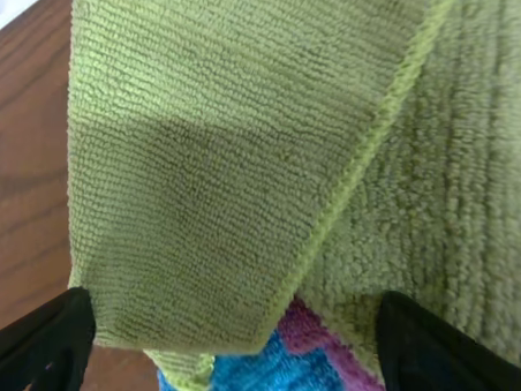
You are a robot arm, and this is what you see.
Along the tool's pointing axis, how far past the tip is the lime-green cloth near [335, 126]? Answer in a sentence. The lime-green cloth near [335, 126] lies ahead of the gripper tips, along the gripper axis, by 0.012 m.
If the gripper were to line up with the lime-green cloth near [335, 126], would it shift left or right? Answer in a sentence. To line up with the lime-green cloth near [335, 126], the gripper must shift right.
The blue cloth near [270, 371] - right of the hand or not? Yes
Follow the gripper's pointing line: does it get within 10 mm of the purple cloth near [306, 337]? No
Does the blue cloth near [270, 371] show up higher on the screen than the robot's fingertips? No.
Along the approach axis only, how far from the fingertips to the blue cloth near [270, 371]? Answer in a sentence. Measured along the approach axis, the fingertips are short of the blue cloth near [270, 371] by 0.009 m.
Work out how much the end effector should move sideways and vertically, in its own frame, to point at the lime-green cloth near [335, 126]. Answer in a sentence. To line the gripper up with the lime-green cloth near [335, 126] in its own frame, it should move 0.024 m to the right and 0.047 m up.
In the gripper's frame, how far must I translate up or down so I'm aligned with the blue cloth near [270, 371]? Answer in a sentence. The up/down offset of the blue cloth near [270, 371] from the tool axis, in the gripper's own frame, is 0.031 m down.
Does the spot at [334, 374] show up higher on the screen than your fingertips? No.
